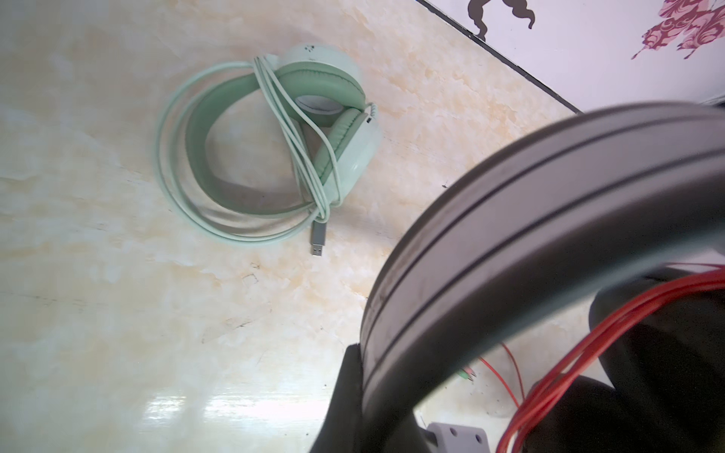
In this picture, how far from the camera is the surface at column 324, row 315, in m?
I'd say 0.306 meters.
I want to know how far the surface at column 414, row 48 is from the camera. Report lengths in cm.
The depth is 42.4 centimeters.
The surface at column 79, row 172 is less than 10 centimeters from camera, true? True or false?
False.
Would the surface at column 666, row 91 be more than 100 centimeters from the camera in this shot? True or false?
False.
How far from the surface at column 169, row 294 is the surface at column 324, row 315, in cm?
Around 15.9 centimeters, point to point.
